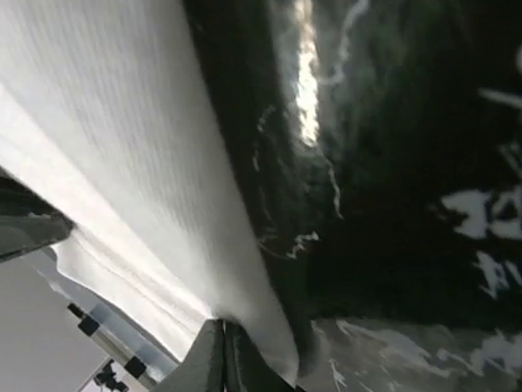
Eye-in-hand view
the depth at the white fabric near <48, 48> (meters)? -> 0.075 metres
What lateral correction lines the TCP up with the white fabric near <48, 48> (meters)? -> left by 0.025 metres
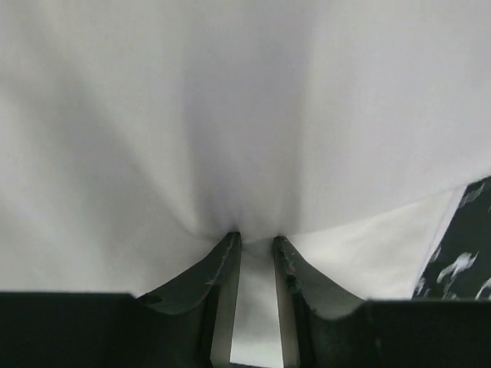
the depth at the white fabric near <159, 126> (meters)? -> 0.126 metres
What lateral correction lines the TCP up with the white fabric near <159, 126> (meters)? -> left by 0.037 metres
